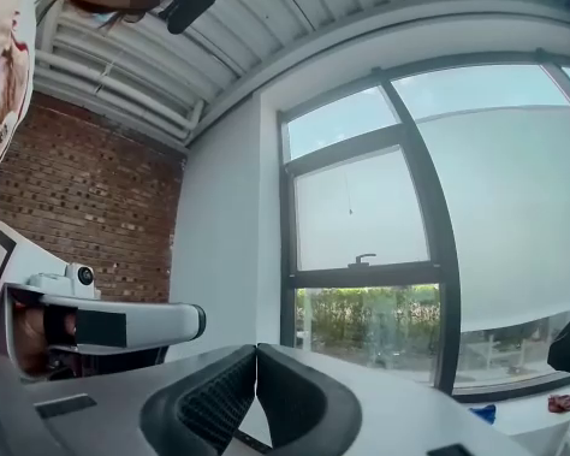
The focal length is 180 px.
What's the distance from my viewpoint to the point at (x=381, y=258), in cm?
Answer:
97.4 cm.
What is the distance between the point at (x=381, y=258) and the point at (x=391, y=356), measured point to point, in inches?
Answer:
22.1 in.
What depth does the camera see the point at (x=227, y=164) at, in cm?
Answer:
144.8 cm.
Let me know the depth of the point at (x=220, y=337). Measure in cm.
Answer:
98.6 cm.
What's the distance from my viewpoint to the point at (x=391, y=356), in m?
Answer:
0.809 m.
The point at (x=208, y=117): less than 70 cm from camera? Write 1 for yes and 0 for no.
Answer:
0
